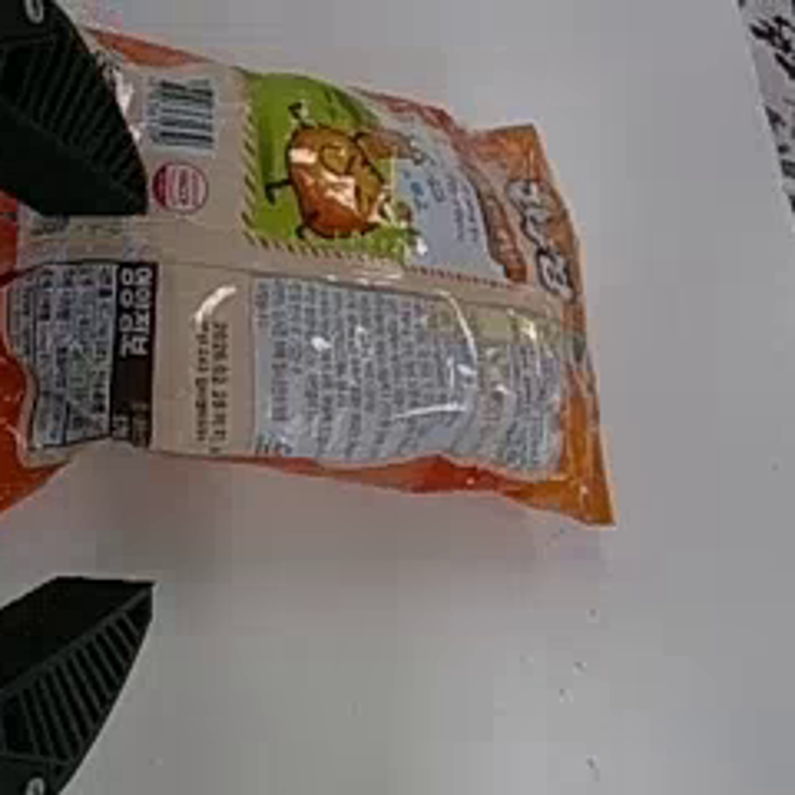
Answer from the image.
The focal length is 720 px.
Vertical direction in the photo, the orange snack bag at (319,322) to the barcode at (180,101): up.
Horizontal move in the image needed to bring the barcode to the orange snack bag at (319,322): right.
